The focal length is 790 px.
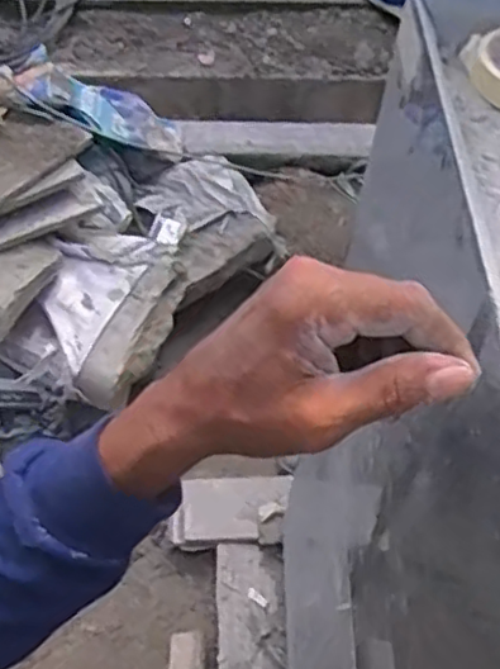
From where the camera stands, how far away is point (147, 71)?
2499mm

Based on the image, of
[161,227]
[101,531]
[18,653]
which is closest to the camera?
[101,531]

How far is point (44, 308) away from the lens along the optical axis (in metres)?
1.660

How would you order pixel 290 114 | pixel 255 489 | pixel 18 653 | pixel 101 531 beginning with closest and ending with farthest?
1. pixel 101 531
2. pixel 18 653
3. pixel 255 489
4. pixel 290 114

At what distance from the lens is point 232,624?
1467 mm

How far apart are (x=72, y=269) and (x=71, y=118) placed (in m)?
0.356

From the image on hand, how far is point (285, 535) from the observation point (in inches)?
60.12

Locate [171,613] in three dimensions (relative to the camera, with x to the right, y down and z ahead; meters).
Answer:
(-0.153, 0.544, 1.504)

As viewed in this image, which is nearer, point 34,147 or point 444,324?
point 444,324

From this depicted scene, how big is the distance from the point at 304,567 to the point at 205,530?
8.53 inches

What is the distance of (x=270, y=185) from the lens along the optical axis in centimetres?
210.4

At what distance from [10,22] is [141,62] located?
47.8cm

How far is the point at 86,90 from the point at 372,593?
1387mm

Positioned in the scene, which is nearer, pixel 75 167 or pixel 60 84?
pixel 75 167

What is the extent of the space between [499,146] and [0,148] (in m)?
1.303

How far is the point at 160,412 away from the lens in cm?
35.4

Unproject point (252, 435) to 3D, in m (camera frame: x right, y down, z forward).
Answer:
(0.001, 0.043, 0.338)

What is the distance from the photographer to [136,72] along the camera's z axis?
2.508m

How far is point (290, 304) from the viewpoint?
1.051 feet

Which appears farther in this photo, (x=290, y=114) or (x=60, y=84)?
(x=290, y=114)

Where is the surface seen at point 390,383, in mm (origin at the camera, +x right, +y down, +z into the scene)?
(57, 20, 325)

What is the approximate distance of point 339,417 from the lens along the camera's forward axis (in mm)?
323

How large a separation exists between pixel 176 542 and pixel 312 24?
5.751 ft
